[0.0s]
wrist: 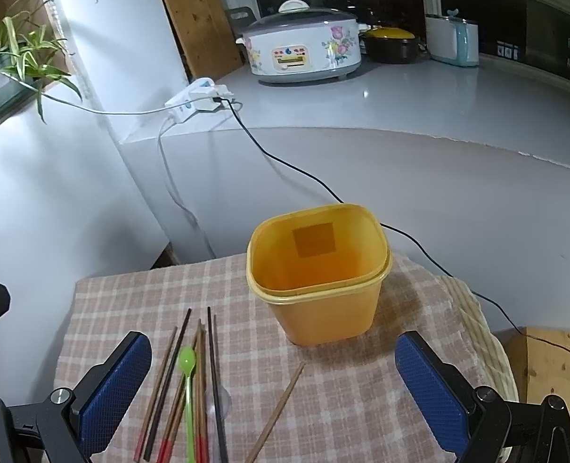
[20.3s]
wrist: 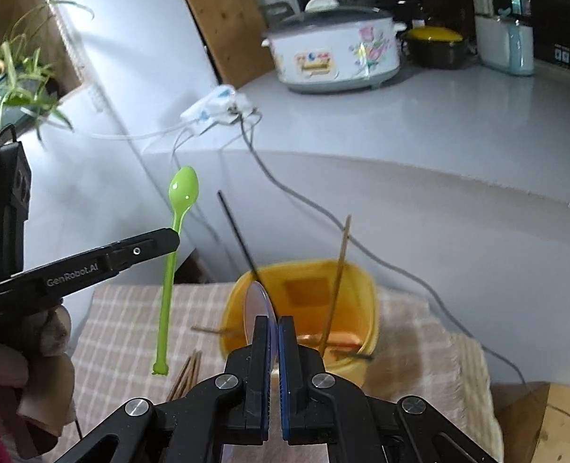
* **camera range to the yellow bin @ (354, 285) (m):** 0.280
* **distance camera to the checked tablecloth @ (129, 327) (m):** 0.454
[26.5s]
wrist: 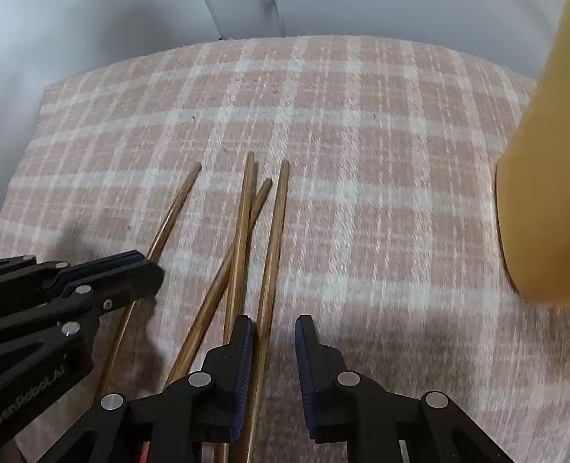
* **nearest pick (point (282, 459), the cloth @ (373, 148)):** point (282, 459)
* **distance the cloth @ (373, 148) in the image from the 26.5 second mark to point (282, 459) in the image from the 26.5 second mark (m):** 0.153
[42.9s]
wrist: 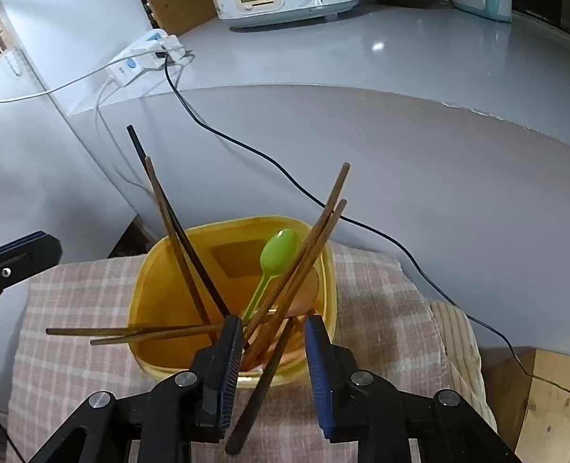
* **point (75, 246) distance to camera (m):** 0.504
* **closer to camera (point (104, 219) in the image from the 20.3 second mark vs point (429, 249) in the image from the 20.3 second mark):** point (429, 249) in the image from the 20.3 second mark
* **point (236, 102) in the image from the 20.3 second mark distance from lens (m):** 0.486
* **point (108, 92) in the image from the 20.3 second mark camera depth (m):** 0.462
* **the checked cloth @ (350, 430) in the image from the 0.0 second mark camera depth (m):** 0.262
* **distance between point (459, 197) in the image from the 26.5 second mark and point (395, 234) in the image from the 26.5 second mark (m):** 0.040
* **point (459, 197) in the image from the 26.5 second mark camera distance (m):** 0.123
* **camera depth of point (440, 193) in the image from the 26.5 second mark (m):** 0.125
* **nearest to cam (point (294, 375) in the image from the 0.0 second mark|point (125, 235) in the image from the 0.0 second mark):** point (294, 375) in the image from the 0.0 second mark
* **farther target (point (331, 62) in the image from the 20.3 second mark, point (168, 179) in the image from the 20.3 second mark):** point (168, 179) in the image from the 20.3 second mark
